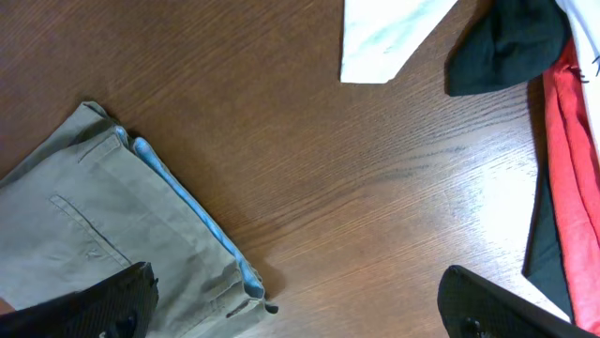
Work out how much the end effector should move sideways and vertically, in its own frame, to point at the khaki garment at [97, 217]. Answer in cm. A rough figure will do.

22cm to the left; 11cm down

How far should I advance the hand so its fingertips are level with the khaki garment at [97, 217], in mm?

about 200mm

